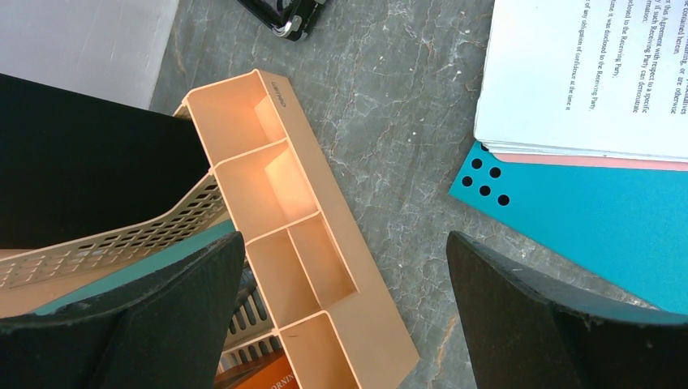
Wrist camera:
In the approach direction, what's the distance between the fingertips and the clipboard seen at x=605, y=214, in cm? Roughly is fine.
5 cm in the pointing direction.
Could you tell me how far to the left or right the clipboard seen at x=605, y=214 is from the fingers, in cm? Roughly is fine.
17 cm right.
